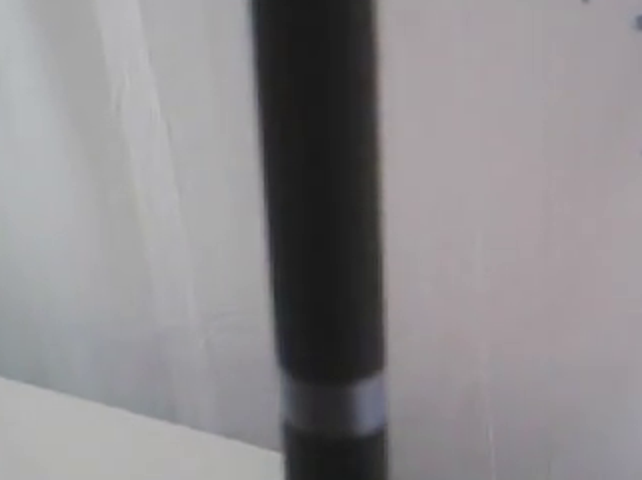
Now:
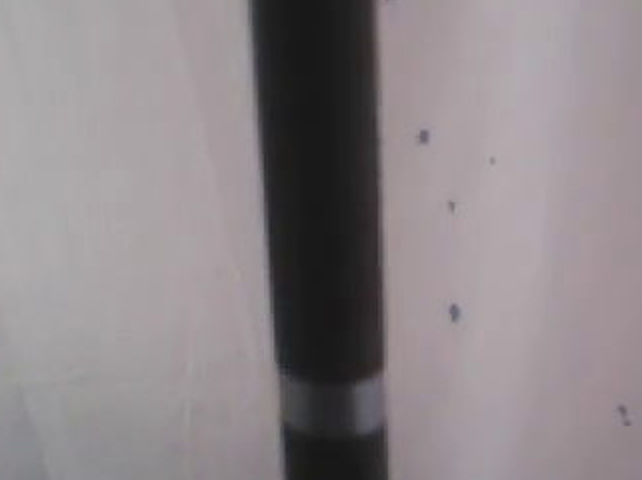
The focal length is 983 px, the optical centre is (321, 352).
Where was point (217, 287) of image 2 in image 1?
[401, 258]
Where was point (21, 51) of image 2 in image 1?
[220, 26]
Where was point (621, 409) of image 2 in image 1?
out of view
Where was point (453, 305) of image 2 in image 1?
out of view
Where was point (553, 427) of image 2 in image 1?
out of view
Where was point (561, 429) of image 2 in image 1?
out of view
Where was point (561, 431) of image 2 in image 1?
out of view
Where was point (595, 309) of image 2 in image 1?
out of view
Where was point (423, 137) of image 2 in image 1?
out of view
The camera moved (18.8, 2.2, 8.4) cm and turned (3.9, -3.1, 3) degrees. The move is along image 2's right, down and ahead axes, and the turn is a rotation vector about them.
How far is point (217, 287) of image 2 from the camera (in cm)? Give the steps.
Same point in image 1: (401, 258)
Lens distortion: small
Corrected for the turn = (401, 258) rotated by (-3.9, 3.1, -3) degrees = (451, 319)
Parallax in x = 451 − 217 = 234 px
Pixels from centre = 451 − 321 = 130 px
Depth = (focal length × move right − pixels from centre × move ahead) / parallax = (983 × 18.8 − 130 × 8.4) / 234 = (18480.4 − 1092) / 234 = 17388.4 / 234 = 74.3 cm
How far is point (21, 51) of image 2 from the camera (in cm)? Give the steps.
Same point in image 1: (220, 26)
Lens distortion: small
Corrected for the turn = (220, 26) rotated by (-3.9, 3.1, -3) degrees = (260, 104)
Parallax in x = 260 − 21 = 239 px
Pixels from centre = 260 − 321 = -61 px
Depth = (focal length × move right − pixels from centre × move ahead) / parallax = (983 × 18.8 − (-61) × 8.4) / 239 = (18480.4 − (-512.4)) / 239 = 18992.8 / 239 = 79.5 cm
